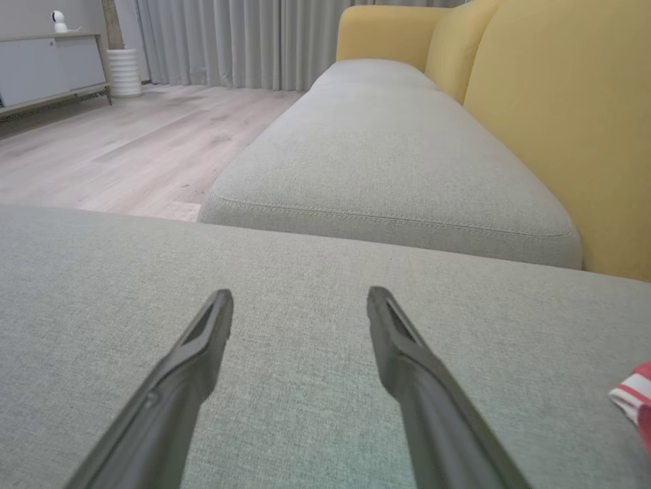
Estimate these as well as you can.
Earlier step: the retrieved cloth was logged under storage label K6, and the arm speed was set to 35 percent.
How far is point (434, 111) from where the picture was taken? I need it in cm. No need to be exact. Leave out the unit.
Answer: 91
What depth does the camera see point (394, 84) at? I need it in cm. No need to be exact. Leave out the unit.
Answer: 129
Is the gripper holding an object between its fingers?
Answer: No, there is nothing between the gripper's fingers.
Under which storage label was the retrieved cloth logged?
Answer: Storage label K6
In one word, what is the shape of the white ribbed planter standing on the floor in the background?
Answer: Cylindrical
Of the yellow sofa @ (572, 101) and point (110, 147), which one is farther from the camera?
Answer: point (110, 147)
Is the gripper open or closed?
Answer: It is open.
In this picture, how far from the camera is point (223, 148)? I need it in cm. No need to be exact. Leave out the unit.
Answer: 173
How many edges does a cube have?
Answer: A cube has twelve edges.
